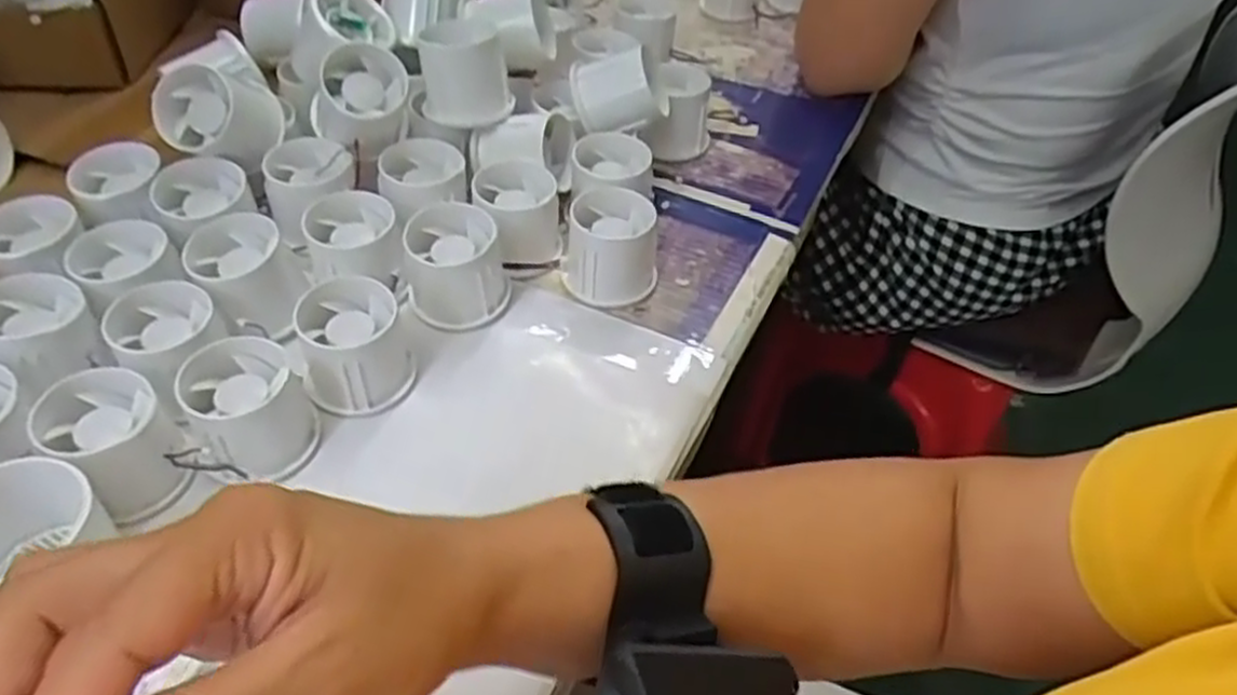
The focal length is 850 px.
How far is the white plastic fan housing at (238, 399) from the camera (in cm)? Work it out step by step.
Edge pixels: (181, 411), (318, 411)
Actual size ≈ 6.7 cm
Size in pixels = 318 - 181 = 137 px
Distance = focal length · actual size / size in pixels = 850 · 6.7 / 137 = 41.6 cm
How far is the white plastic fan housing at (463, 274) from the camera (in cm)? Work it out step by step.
Edge pixels: (456, 201), (456, 331)
Actual size ≈ 7.5 cm
Size in pixels = 331 - 201 = 130 px
Distance = focal length · actual size / size in pixels = 850 · 7.5 / 130 = 49.0 cm
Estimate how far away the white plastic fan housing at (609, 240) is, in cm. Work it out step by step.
Edge pixels: (609, 186), (609, 308)
Actual size ≈ 7.3 cm
Size in pixels = 308 - 186 = 122 px
Distance = focal length · actual size / size in pixels = 850 · 7.3 / 122 = 50.9 cm
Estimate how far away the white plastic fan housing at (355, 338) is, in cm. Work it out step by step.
Edge pixels: (355, 276), (355, 416)
Actual size ≈ 7.4 cm
Size in pixels = 416 - 276 = 140 px
Distance = focal length · actual size / size in pixels = 850 · 7.4 / 140 = 44.9 cm
